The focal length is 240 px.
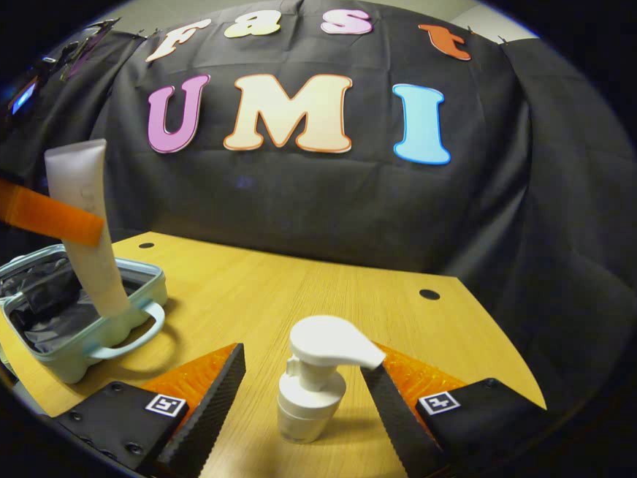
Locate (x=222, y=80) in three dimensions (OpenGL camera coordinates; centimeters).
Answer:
(-30.2, 59.7, -54.8)

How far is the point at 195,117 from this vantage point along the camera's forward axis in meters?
0.58

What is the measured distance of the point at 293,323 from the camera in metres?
0.39

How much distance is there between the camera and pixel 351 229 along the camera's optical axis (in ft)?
2.15

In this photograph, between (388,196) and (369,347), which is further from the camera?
(388,196)

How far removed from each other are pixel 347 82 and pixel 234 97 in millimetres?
345

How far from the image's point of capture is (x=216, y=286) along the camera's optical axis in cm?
46.6

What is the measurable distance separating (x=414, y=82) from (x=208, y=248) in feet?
2.90

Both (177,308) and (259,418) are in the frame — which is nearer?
(259,418)

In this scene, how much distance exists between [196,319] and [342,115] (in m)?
0.66

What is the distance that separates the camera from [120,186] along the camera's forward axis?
2.194ft

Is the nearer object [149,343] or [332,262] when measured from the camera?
[149,343]

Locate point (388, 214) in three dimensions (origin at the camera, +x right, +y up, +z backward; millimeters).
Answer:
(198, 78, -631)

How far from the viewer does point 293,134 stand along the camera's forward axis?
0.59m

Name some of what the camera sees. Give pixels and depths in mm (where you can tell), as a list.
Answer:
- white pump bottle (312,385): 130 mm
- desk (275,297): 468 mm
- suitcase (85,319)

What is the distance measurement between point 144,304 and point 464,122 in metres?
0.95

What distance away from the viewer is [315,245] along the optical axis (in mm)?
681

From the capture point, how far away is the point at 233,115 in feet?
1.90
